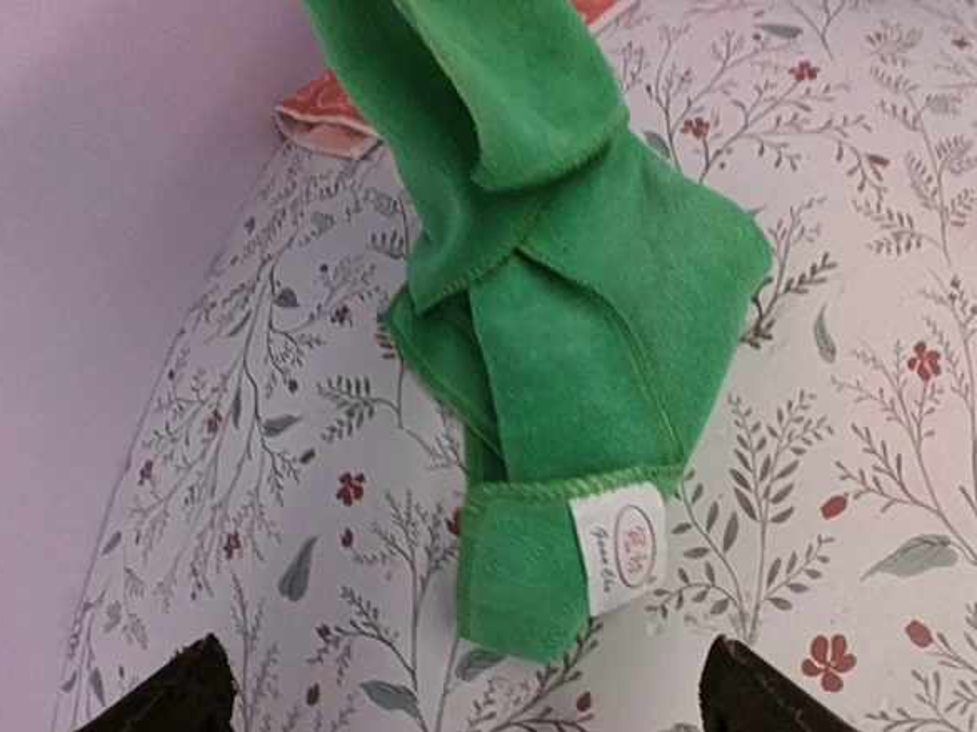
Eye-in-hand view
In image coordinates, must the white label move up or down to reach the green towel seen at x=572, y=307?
up
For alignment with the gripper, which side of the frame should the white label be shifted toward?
left
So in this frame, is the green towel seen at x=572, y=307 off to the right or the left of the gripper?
right
